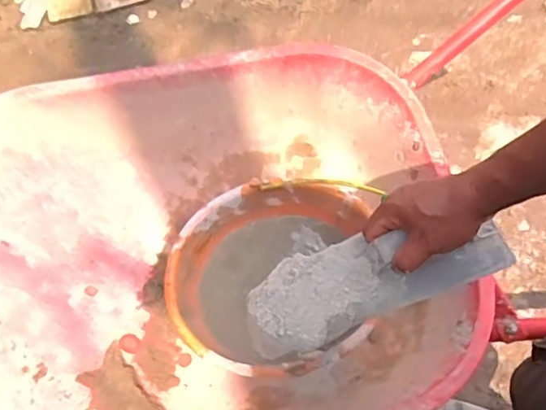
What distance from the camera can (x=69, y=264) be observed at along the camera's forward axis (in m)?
0.938

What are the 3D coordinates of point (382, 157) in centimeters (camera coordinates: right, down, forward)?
(18.5, -8.0, 97.0)

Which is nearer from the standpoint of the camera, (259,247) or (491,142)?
(259,247)

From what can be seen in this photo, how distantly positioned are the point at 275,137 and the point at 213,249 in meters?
0.289

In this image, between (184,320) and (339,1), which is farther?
(339,1)

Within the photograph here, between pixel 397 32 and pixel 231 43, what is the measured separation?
17.99 inches

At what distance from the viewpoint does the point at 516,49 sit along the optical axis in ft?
4.850

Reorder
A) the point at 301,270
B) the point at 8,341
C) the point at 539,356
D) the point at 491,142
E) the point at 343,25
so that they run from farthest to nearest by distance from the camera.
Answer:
the point at 343,25 > the point at 491,142 > the point at 8,341 > the point at 539,356 > the point at 301,270

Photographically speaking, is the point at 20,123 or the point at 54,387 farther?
the point at 20,123

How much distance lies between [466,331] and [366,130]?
0.382m

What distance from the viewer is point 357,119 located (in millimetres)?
998

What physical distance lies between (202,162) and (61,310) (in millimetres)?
349

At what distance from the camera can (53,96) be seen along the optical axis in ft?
3.023

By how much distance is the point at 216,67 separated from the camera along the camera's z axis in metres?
0.948

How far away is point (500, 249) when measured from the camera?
574 mm

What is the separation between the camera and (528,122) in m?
1.352

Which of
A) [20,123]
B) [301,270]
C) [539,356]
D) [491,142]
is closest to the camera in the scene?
[301,270]

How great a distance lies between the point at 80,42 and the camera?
1603 mm

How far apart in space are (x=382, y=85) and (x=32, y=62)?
1.078 meters

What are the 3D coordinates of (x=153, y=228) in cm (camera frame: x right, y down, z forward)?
(-21.6, 4.2, 104.1)

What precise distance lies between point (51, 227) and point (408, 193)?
637 mm

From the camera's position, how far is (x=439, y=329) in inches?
32.76

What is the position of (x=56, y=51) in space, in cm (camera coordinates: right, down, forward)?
(-59.9, -42.4, 159.8)
